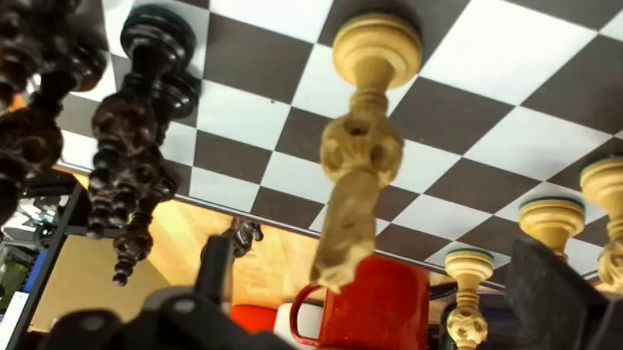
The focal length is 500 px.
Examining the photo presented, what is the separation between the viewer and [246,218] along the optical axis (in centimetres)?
32.0

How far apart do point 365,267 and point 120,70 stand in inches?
9.17

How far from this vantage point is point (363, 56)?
167 mm

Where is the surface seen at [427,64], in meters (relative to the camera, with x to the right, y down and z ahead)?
(0.041, -0.039, 0.182)

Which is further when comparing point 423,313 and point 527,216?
point 423,313

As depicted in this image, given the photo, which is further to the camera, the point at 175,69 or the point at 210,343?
the point at 175,69

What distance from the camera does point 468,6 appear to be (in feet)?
0.523

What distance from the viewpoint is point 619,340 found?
0.098 metres

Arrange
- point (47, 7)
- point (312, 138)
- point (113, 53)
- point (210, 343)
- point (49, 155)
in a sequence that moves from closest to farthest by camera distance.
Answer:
point (210, 343) < point (47, 7) < point (49, 155) < point (113, 53) < point (312, 138)

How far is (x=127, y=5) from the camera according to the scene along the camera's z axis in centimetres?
17.9

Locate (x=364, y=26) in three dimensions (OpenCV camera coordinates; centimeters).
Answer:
(1.7, -4.7, 16.4)

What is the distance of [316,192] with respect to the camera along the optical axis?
0.276 meters

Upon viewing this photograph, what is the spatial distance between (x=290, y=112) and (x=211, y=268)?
0.104 m

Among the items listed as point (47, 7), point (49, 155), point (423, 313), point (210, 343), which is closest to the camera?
point (210, 343)

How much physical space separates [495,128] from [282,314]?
1.243 ft

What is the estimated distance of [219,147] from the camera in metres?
0.253

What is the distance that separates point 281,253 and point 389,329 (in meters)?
0.114

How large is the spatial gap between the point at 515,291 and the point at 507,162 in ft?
0.265

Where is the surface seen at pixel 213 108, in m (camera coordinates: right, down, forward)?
(-0.044, -0.029, 0.225)

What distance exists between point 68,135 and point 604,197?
0.258 metres

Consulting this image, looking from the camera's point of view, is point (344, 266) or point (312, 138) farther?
point (312, 138)

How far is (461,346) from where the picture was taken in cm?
28.9

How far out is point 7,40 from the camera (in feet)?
0.409
